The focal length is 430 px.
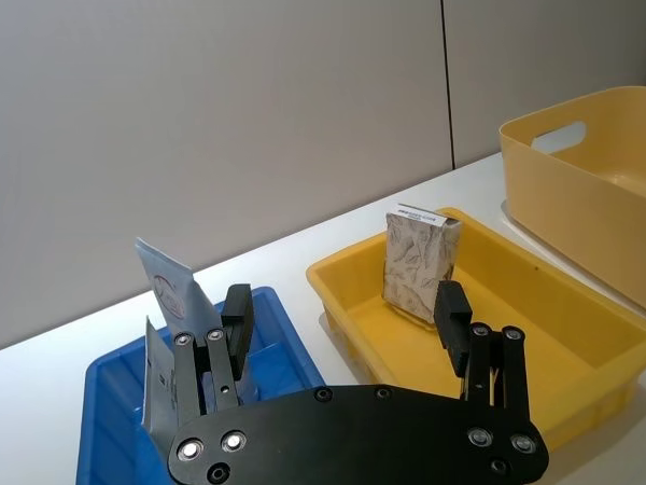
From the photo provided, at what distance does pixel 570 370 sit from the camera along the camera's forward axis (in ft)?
1.162

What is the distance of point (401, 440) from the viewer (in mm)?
108

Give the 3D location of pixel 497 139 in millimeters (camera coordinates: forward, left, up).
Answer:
(753, -314, 184)

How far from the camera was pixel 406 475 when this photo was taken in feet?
0.328

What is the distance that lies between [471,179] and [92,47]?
21.80 inches

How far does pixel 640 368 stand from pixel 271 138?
1.497 ft

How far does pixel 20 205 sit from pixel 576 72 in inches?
34.71

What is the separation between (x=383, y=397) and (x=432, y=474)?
2.6 centimetres

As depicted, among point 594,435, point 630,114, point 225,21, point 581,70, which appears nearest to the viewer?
point 594,435

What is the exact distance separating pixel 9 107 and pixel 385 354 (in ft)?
1.453

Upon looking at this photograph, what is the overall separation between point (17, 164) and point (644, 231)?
601mm

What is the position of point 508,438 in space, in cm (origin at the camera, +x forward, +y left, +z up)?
(10.8, -4.8, -5.1)

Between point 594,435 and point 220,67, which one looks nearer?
point 594,435

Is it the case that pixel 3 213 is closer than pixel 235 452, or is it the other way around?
pixel 235 452

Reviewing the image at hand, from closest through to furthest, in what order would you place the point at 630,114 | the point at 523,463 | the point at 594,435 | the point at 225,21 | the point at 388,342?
the point at 523,463, the point at 594,435, the point at 388,342, the point at 225,21, the point at 630,114

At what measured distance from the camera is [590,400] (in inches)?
10.36

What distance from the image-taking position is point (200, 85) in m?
0.494

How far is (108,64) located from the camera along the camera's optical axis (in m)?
0.443

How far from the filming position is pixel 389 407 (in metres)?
0.117

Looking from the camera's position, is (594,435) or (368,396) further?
(594,435)

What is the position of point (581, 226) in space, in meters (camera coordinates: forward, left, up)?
(0.420, -0.261, 0.016)

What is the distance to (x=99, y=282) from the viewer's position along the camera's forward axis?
53.9 centimetres

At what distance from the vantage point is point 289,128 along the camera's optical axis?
56.7 centimetres
